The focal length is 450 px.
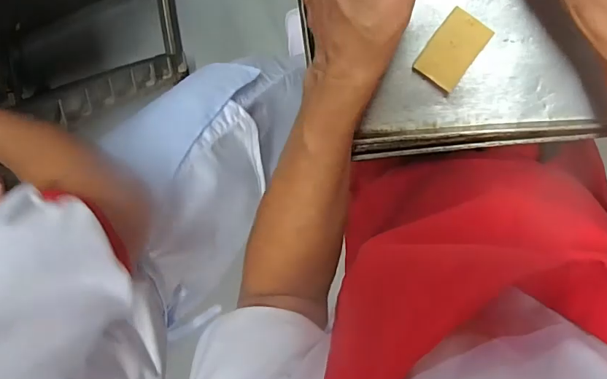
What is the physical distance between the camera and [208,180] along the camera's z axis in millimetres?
521

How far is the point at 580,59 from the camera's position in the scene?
335 millimetres

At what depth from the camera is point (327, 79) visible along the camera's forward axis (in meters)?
0.302

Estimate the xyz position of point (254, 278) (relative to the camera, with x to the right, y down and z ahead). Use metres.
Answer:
(-0.043, 0.075, 0.376)

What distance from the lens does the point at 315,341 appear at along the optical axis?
30.2 centimetres

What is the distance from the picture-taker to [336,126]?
0.313 metres

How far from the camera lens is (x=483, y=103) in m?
0.366

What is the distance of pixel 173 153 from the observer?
0.505 m

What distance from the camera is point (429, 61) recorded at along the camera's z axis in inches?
14.17

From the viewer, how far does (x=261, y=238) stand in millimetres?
373

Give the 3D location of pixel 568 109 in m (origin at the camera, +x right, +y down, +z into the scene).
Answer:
(0.239, -0.076, 0.356)
